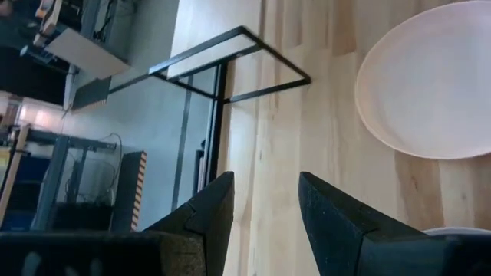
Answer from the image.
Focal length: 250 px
- left or right from the fingertips to the peach plate at (430, 84): Right.
- Camera frame vertical offset sign from the gripper's centerline for the peach plate at (430, 84): Up.
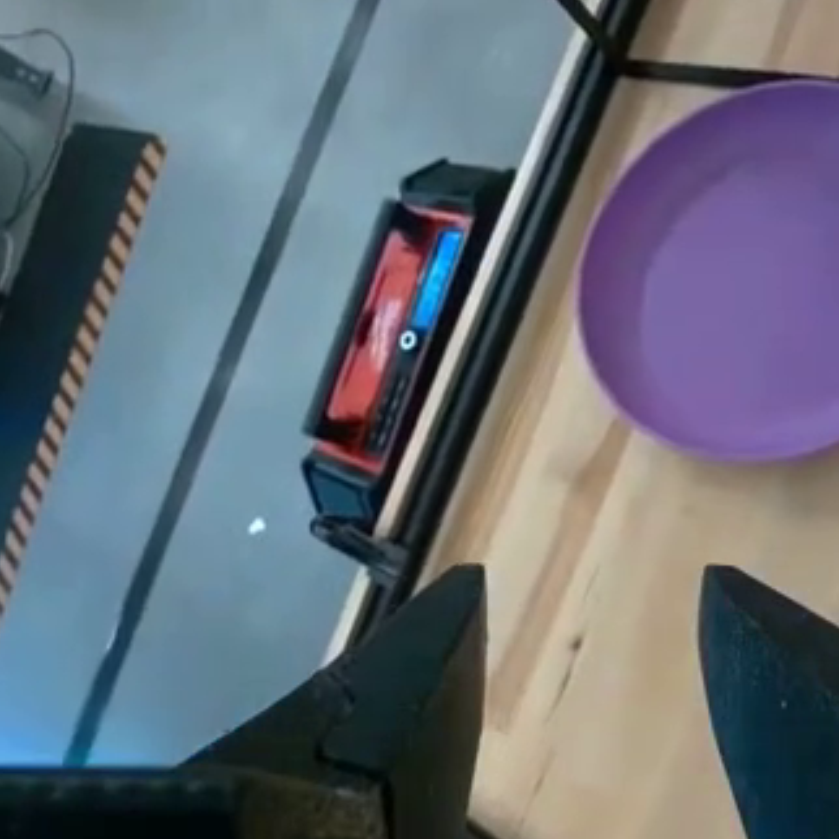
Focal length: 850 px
- left or right from the fingertips to the purple plate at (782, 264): Right.
